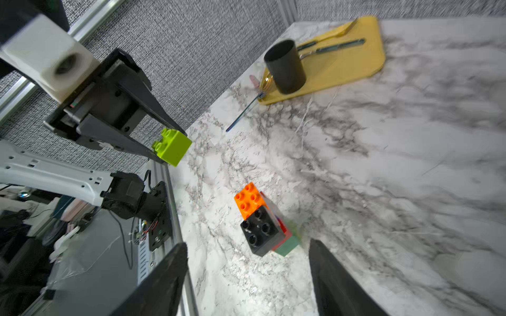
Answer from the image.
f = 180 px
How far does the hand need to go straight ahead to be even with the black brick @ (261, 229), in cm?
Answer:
6.0 centimetres
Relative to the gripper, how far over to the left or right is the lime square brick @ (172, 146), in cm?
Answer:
Left by 7.7 centimetres
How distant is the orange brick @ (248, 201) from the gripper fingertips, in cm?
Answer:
12.6 centimetres
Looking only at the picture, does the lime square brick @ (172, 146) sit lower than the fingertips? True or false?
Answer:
False
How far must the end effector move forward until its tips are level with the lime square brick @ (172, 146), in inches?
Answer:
3.9 inches
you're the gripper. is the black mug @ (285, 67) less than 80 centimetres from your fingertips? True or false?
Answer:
True
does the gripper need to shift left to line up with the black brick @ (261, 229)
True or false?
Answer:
False
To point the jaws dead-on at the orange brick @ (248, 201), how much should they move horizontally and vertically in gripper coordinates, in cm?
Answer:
Right by 0.1 centimetres, down by 6.1 centimetres
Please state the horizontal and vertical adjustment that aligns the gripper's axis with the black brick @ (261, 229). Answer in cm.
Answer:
Right by 1.3 centimetres, down by 5.1 centimetres
